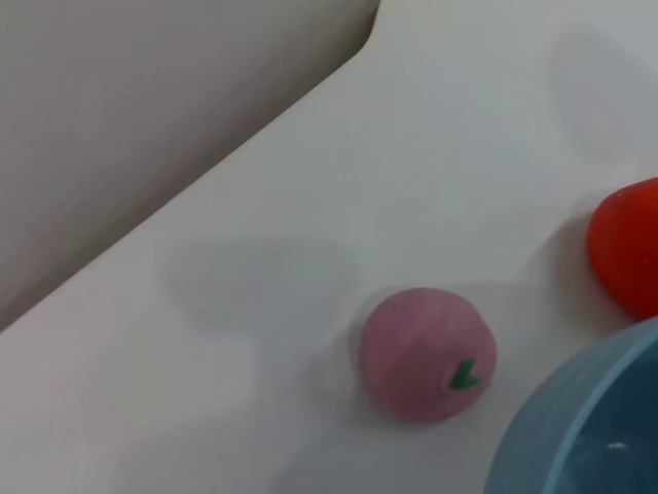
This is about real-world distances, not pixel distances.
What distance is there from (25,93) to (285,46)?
0.170 m

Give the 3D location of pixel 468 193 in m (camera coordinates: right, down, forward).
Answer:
(0.084, -0.032, 0.361)

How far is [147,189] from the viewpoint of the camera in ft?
1.277

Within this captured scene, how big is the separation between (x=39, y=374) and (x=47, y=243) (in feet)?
0.246

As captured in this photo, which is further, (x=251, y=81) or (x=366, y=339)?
(x=251, y=81)

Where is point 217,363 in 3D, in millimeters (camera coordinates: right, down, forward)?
(-54, 59, 326)

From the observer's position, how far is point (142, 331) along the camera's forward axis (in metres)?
0.334

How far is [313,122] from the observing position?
38.5 cm

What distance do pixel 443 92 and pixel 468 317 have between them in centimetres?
16.6

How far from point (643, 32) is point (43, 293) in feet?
1.346

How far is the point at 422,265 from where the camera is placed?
0.345 meters

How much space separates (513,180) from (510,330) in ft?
0.298

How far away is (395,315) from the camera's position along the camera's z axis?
0.287 meters

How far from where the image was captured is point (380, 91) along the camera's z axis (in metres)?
0.393

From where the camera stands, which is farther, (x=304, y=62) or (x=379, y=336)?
(x=304, y=62)

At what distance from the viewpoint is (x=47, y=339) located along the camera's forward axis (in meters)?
0.335

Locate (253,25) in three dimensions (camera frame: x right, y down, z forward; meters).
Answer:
(-0.039, -0.129, 0.361)

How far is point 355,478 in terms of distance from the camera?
0.991 feet

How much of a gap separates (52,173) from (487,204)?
236 mm

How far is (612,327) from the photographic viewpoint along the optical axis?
32.8cm
